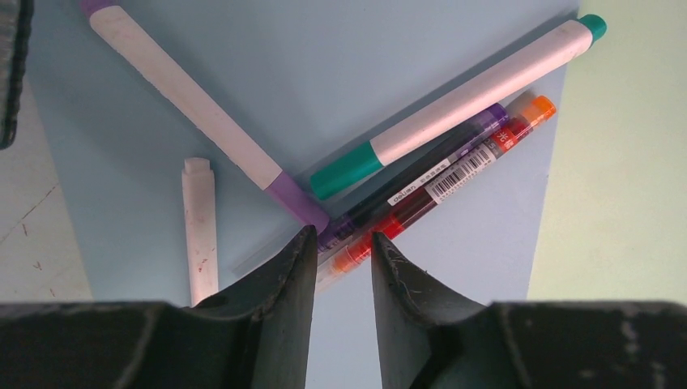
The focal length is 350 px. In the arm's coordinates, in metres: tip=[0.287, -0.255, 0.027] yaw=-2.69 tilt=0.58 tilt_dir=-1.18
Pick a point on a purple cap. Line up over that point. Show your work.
Purple cap: at (284, 190)
Going straight down, the gripper lands at: (341, 233)
Offset right in the picture ≈ -0.024 m
Offset up in the picture ≈ 0.019 m
Picture right, in the arm's axes = (cos(yaw), sin(yaw)) = (cos(-2.69), sin(-2.69)) = (-0.900, -0.436)
Picture up, in the arm's axes = (-sin(yaw), cos(yaw)) = (0.436, -0.900)
Move = offset right · picture right + offset up · picture up = -0.024 · (-0.900, -0.436) + 0.019 · (0.436, -0.900) = (0.030, -0.007) m
Goal = tip + move = (0.287, -0.255) + (0.030, -0.007) = (0.317, -0.262) m
Length of the move = √(0.030² + (-0.007)²) = 0.031 m
Lined up before moving (within 0.02 m)? 0.031 ≥ 0.02, so no
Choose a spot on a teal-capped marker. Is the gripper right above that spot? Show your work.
Teal-capped marker: at (571, 38)
Going straight down, the gripper lands at: (341, 233)
Offset right in the picture ≈ 0.084 m
Offset up in the picture ≈ 0.078 m
Picture right, in the arm's axes = (cos(yaw), sin(yaw)) = (cos(-2.69), sin(-2.69)) = (-0.900, -0.436)
Picture up, in the arm's axes = (-sin(yaw), cos(yaw)) = (0.436, -0.900)
Move = offset right · picture right + offset up · picture up = 0.084 · (-0.900, -0.436) + 0.078 · (0.436, -0.900) = (-0.042, -0.107) m
Goal = tip + move = (0.287, -0.255) + (-0.042, -0.107) = (0.245, -0.362) m
Length of the move = √((-0.042)² + (-0.107)²) = 0.115 m
Lined up (within 0.02 m)? 0.115 ≥ 0.02, so no
